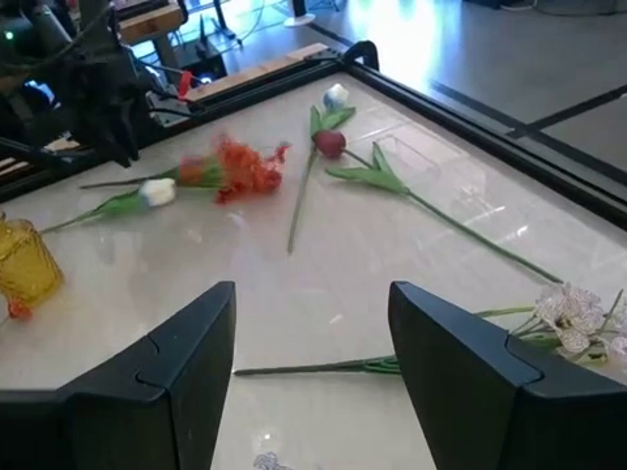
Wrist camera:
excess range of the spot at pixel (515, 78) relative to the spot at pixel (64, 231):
1701 mm
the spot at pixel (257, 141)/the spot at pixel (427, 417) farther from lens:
the spot at pixel (257, 141)
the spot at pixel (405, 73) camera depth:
2441 mm
